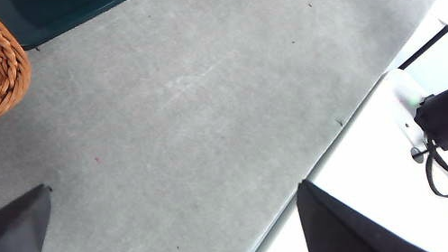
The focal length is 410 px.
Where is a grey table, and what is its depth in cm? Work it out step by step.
Location: (178, 105)
Edge pixels: (89, 22), (289, 195)
Apparent size = √((289 - 89)² + (195 - 22)²) = 264 px
Real size ≈ 25.5 cm
Depth = focal length × real size / apparent size = 410 × 25.5 / 264 = 39.6 cm
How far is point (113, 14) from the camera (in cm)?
40.8
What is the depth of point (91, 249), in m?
0.31
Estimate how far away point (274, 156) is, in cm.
41.0
